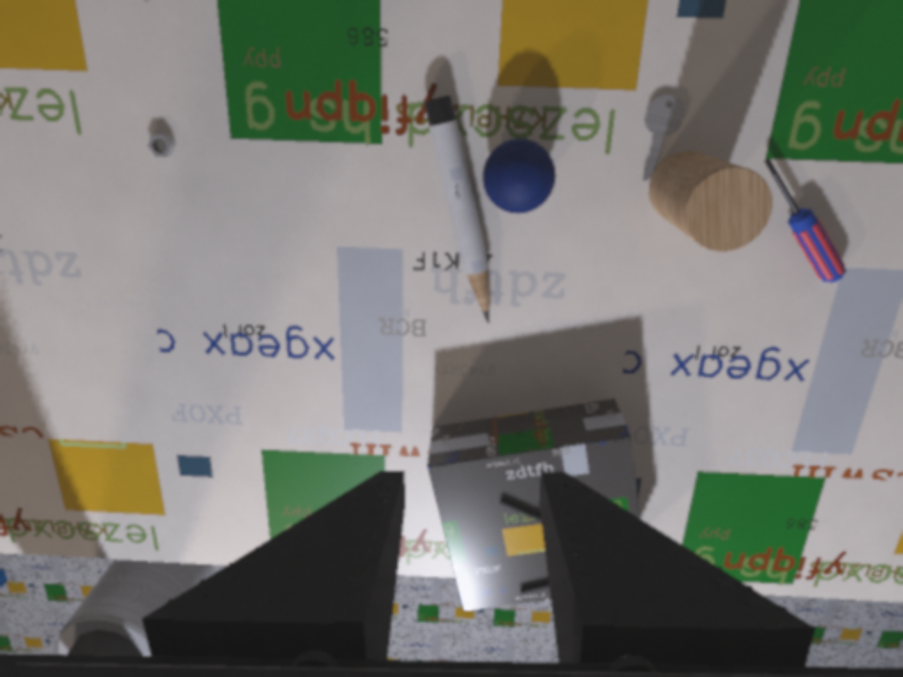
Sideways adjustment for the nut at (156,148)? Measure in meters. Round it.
left: 0.19 meters
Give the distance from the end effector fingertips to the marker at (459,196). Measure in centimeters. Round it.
28 centimeters
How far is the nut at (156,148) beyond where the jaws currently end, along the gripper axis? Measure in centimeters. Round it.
30 centimeters
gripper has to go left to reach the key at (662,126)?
nope
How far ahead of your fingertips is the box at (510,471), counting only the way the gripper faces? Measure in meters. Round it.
0.25 meters
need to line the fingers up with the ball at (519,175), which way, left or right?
right
